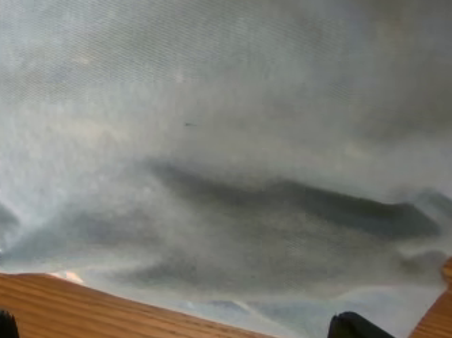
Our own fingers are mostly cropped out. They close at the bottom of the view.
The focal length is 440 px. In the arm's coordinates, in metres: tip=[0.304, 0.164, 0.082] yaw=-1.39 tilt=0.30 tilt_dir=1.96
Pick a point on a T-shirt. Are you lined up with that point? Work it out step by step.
T-shirt: at (185, 118)
Spot straight below the gripper: (237, 167)
Offset right in the picture ~ -0.019 m
Offset up in the picture ~ 0.018 m
Picture right, in the arm's axes = (cos(yaw), sin(yaw)) = (cos(-1.39), sin(-1.39)) = (0.180, -0.984)
Picture up, in the arm's axes = (-sin(yaw), cos(yaw)) = (0.984, 0.180)
Move = offset right * picture right + offset up * picture up = -0.019 * (0.180, -0.984) + 0.018 * (0.984, 0.180) = (0.014, 0.022) m
New position = tip + move = (0.304, 0.164) + (0.014, 0.022) = (0.318, 0.186) m
Distance to move = sqrt(0.014**2 + 0.022**2) = 0.026 m
Lined up (within 0.02 m)? 0.026 >= 0.02, so no
